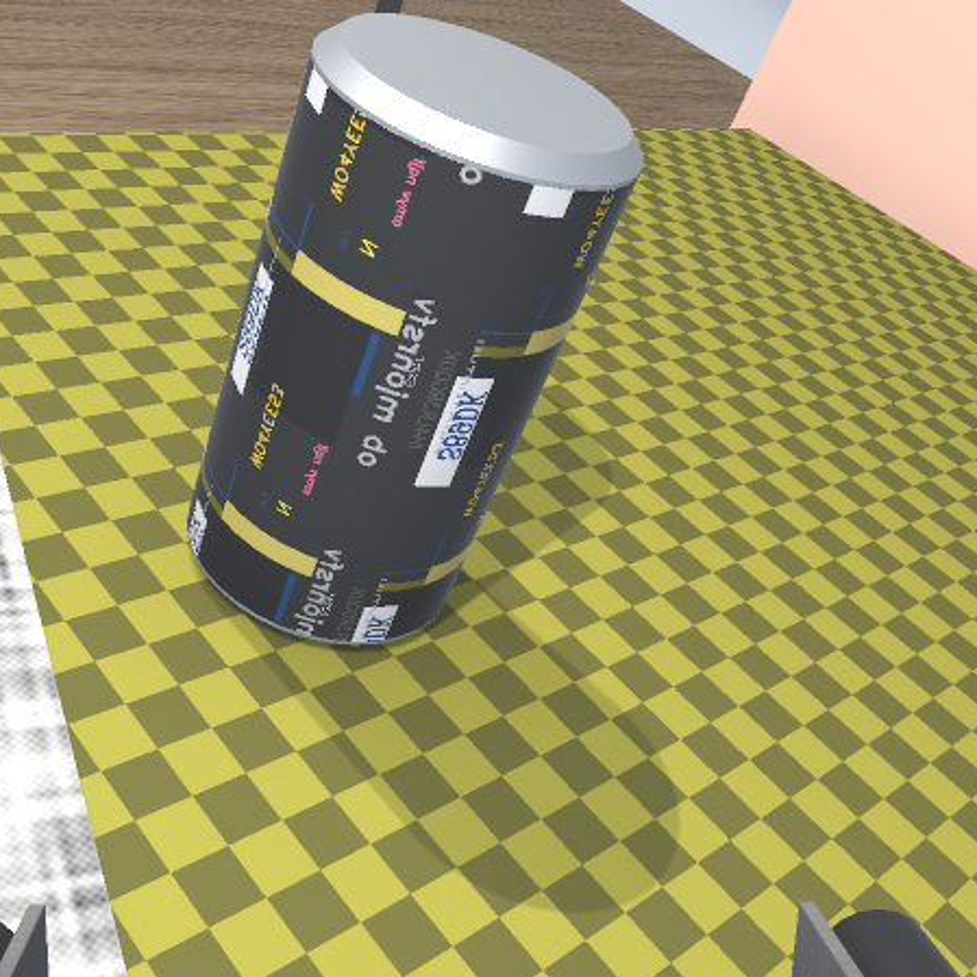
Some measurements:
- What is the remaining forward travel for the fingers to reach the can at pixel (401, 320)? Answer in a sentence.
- Projected onto the approach axis, the distance from the fingertips to the can at pixel (401, 320) comes to 118 millimetres.
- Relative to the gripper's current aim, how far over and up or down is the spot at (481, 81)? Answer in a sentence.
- Getting the TCP in line with the spot at (481, 81) takes 17 millimetres to the right and 96 millimetres up.
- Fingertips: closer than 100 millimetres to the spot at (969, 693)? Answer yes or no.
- No
